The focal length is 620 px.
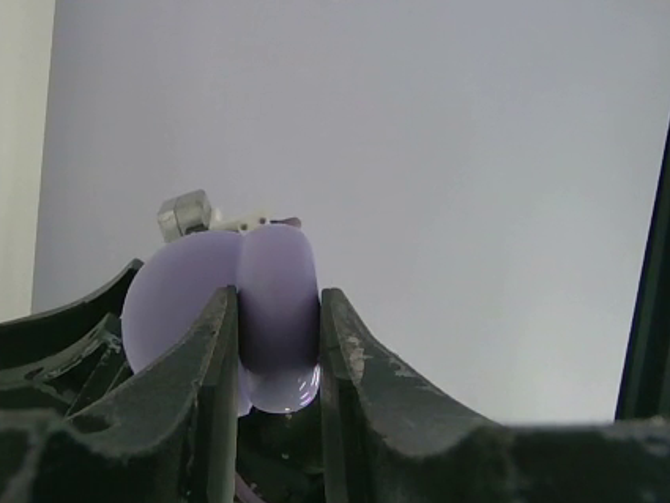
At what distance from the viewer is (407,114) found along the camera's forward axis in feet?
2.829

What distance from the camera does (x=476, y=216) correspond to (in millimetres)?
924

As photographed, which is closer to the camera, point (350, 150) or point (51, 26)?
point (51, 26)

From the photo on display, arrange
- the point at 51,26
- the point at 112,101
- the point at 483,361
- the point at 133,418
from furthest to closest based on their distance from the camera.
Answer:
the point at 483,361, the point at 112,101, the point at 51,26, the point at 133,418

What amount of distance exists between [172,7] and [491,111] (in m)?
0.469

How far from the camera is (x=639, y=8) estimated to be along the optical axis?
3.104 ft

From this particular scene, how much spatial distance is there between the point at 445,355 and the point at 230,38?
1.809 ft

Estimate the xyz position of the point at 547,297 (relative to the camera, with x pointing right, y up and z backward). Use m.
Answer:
(0.329, -0.070, -0.986)

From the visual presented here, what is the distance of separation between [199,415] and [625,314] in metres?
1.078

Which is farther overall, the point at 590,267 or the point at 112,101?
the point at 590,267

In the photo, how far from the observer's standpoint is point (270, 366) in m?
0.142

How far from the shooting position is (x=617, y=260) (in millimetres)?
1014

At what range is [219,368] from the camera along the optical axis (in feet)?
0.312

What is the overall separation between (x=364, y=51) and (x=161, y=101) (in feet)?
0.926

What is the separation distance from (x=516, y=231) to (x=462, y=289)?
12.1 cm

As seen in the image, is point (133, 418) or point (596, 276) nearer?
point (133, 418)

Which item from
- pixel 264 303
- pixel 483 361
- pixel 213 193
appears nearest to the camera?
pixel 264 303

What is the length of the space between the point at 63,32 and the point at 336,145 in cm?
37.6

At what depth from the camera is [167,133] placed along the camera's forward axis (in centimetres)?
76.7

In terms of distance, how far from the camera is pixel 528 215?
37.39 inches

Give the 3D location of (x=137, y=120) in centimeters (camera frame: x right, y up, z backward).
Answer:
(-24.9, 16.6, -75.3)

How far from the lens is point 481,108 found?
2.939 feet

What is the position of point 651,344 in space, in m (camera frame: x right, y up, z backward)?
(1.195, -0.348, -2.432)
